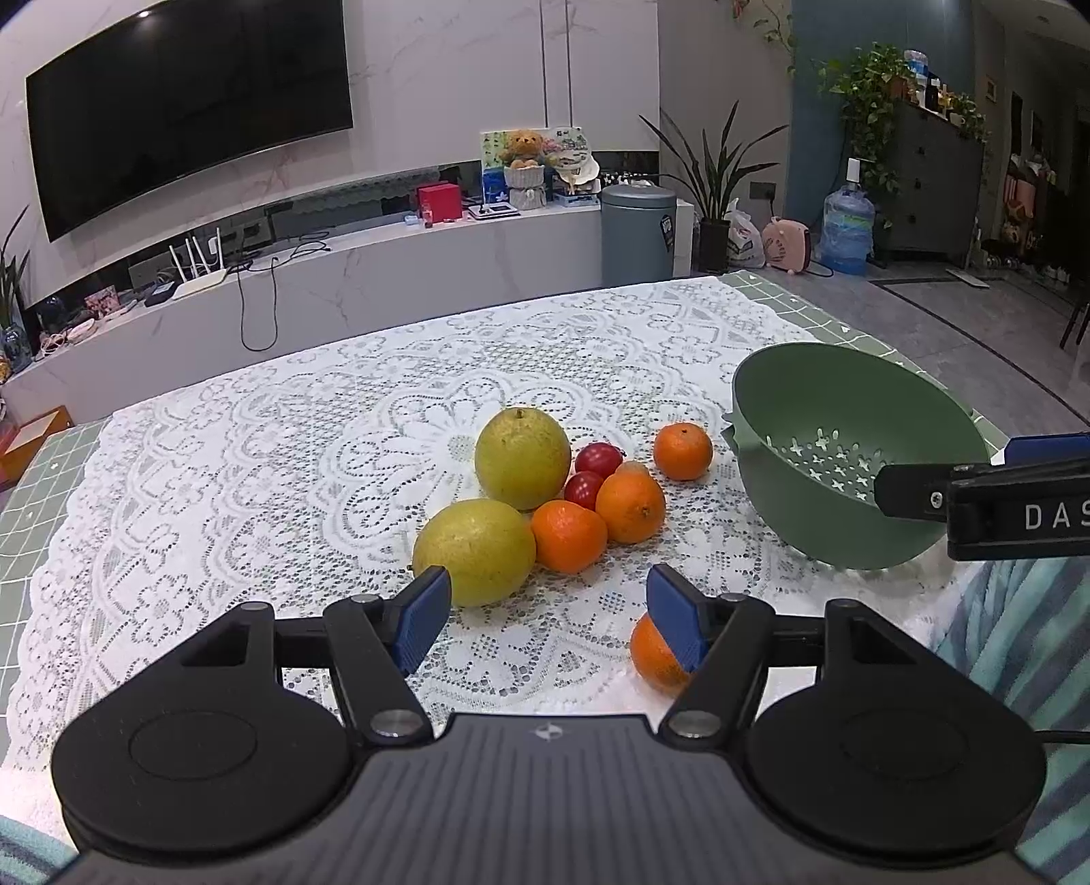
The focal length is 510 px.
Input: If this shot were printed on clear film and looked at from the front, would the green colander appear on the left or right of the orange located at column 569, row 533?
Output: right
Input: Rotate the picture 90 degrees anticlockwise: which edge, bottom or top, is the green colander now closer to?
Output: top
